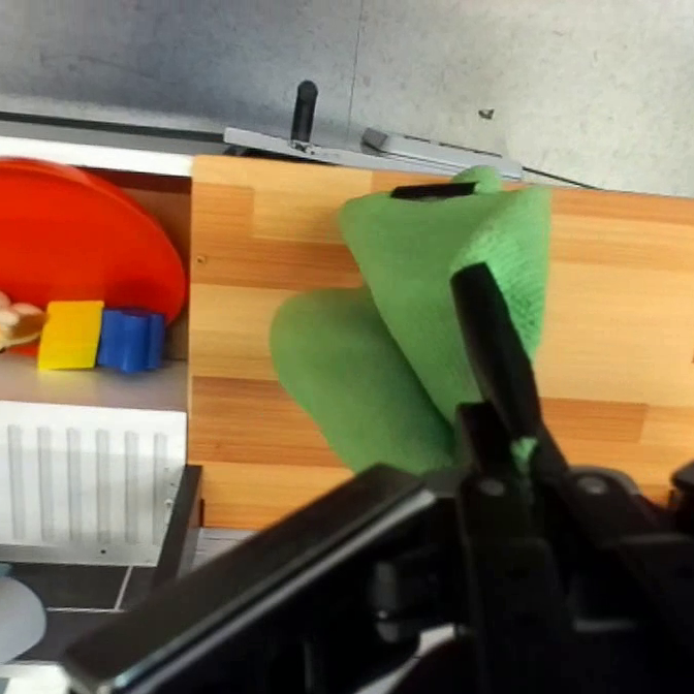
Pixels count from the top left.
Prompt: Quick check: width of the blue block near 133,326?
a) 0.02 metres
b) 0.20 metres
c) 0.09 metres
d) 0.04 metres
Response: d

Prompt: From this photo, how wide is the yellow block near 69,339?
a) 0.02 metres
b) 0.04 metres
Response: b

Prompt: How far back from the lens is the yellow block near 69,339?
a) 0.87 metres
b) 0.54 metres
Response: b

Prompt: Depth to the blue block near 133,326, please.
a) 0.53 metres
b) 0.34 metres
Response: a

